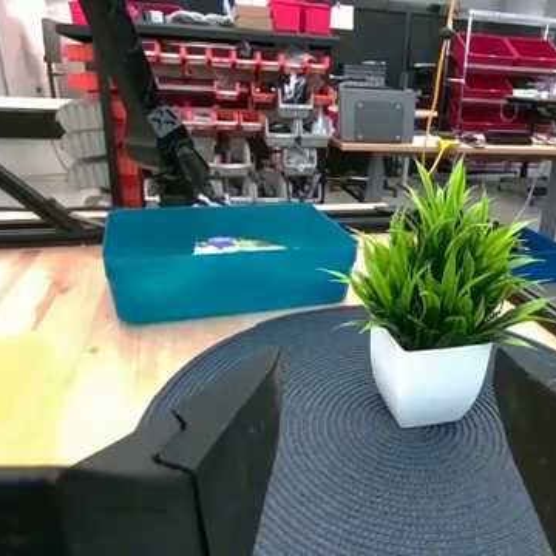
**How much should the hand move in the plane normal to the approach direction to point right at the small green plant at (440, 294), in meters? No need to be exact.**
0.05 meters right, then 0.06 meters down

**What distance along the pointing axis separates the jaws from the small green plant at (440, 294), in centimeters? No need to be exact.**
19 centimeters

